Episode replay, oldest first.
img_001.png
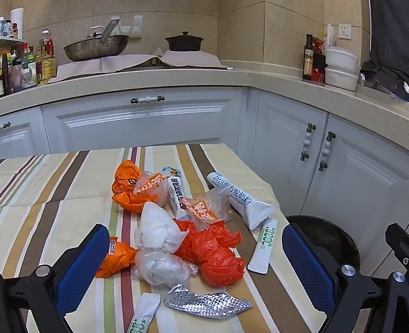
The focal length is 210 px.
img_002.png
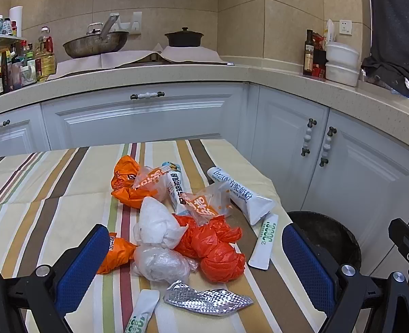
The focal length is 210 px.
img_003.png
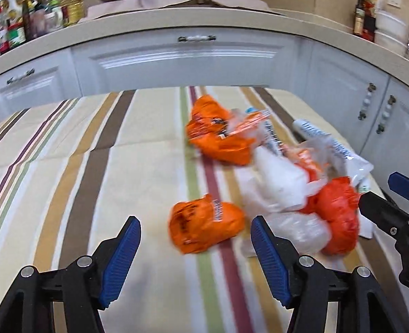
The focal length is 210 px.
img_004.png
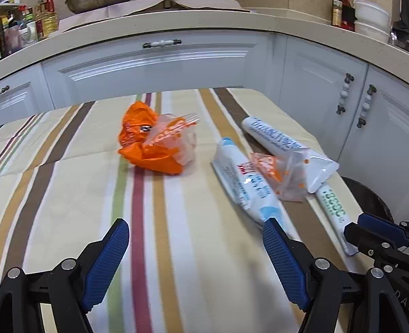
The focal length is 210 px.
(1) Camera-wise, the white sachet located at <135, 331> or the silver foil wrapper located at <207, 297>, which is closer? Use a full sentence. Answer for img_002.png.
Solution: Depth-wise, of the white sachet located at <135, 331> and the silver foil wrapper located at <207, 297>, the nearer is the white sachet.
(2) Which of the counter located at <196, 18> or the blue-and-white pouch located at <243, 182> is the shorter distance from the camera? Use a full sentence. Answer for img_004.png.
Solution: Between the blue-and-white pouch located at <243, 182> and the counter located at <196, 18>, the nearer to the camera turns out to be the blue-and-white pouch.
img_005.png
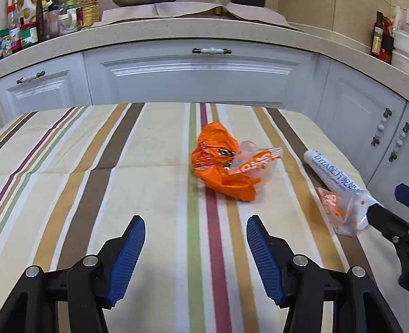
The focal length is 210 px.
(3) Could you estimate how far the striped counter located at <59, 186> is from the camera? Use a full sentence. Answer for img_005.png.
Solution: The striped counter located at <59, 186> sits 224 millimeters from the camera.
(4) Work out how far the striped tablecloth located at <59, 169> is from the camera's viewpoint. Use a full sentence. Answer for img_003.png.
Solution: From where the picture was taken, the striped tablecloth located at <59, 169> is about 230 millimeters away.
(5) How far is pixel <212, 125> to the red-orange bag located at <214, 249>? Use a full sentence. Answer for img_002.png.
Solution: A straight line from pixel <212, 125> to the red-orange bag located at <214, 249> would be 698 millimeters long.
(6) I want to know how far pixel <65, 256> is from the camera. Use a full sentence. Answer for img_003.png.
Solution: The depth of pixel <65, 256> is 146 millimeters.
